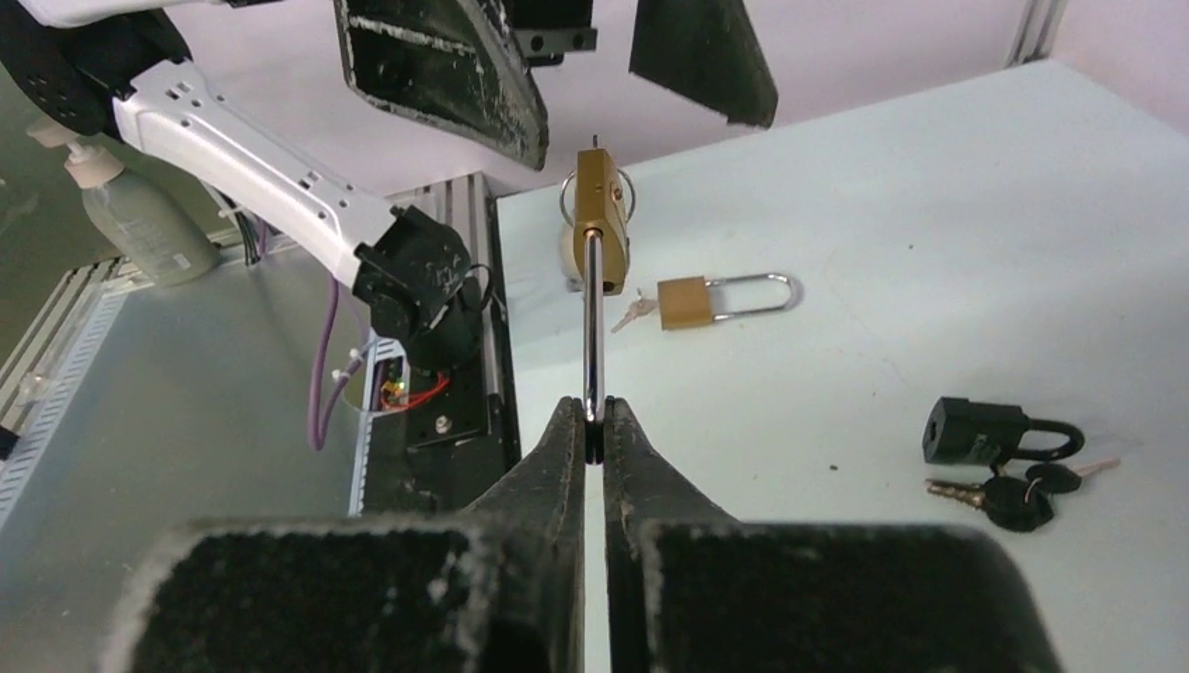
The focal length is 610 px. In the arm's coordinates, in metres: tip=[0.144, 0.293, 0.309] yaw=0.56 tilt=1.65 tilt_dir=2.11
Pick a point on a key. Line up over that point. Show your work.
Key: at (641, 307)
Spot straight below the gripper: (597, 408)
Gap right in the picture ≈ -0.004 m
Gap up in the picture ≈ 0.328 m
Picture right, in the arm's axes = (cos(yaw), sin(yaw)) = (cos(0.56), sin(0.56)) = (0.847, 0.531)
Picture up, in the arm's axes = (-sin(yaw), cos(yaw)) = (-0.531, 0.847)
Move = gap right × picture right + gap up × picture up = -0.004 × (0.847, 0.531) + 0.328 × (-0.531, 0.847) = (-0.178, 0.276) m
Target = tip + move = (0.144, 0.293) + (-0.178, 0.276) = (-0.034, 0.569) m
Distance to move = √((-0.178)² + 0.276²) = 0.328 m
Lined up before the move (within 0.02 m)? 0.328 ≥ 0.02, so no
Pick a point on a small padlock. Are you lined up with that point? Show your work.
Small padlock: at (683, 293)
Spot straight below the gripper: (597, 408)
Gap right in the picture ≈ 0.036 m
Gap up in the picture ≈ 0.325 m
Picture right, in the arm's axes = (cos(yaw), sin(yaw)) = (cos(0.56), sin(0.56)) = (0.847, 0.531)
Picture up, in the arm's axes = (-sin(yaw), cos(yaw)) = (-0.531, 0.847)
Move = gap right × picture right + gap up × picture up = 0.036 × (0.847, 0.531) + 0.325 × (-0.531, 0.847) = (-0.142, 0.294) m
Target = tip + move = (0.144, 0.293) + (-0.142, 0.294) = (0.002, 0.587) m
Distance to move = √((-0.142)² + 0.294²) = 0.326 m
Lined up (within 0.02 m)? 0.326 ≥ 0.02, so no
